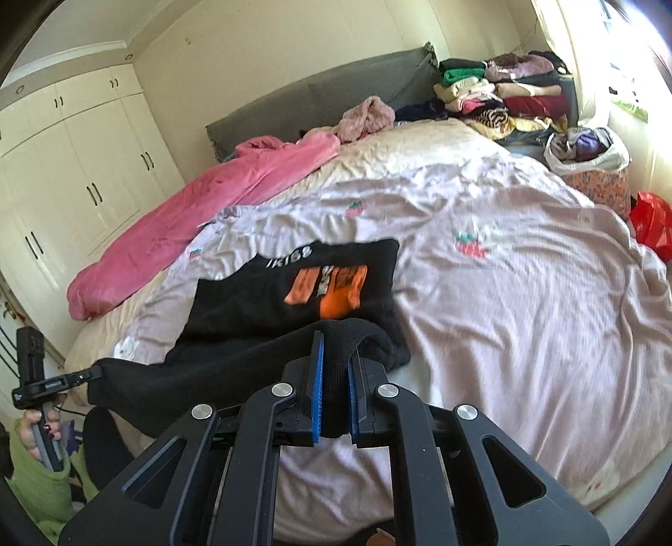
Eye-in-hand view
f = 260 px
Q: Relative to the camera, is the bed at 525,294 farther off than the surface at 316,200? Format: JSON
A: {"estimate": false}
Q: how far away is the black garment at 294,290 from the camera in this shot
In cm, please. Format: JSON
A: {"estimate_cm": 40.3}
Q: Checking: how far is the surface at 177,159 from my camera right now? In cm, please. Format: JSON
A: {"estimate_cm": 243.8}
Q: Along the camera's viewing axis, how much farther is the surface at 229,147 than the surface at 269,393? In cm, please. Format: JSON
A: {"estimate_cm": 203.9}
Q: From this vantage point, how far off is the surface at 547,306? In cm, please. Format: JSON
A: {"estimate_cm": 22.6}
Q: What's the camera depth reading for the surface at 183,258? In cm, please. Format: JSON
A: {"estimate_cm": 79.2}
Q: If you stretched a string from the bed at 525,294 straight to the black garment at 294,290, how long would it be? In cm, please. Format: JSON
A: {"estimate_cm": 33.3}
